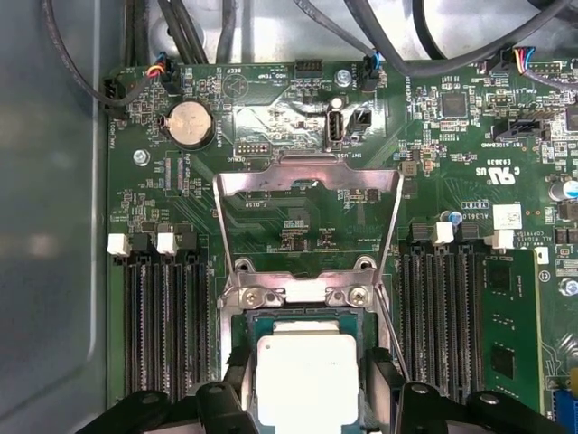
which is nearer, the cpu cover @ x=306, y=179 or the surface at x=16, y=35 The surface at x=16, y=35.
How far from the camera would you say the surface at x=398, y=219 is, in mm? 164 millimetres.
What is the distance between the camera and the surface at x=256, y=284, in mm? 157 millimetres.
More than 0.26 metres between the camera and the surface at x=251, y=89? No.
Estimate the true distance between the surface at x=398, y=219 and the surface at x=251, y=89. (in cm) 9.1 centimetres.
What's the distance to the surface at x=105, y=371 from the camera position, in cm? 16.1 centimetres.
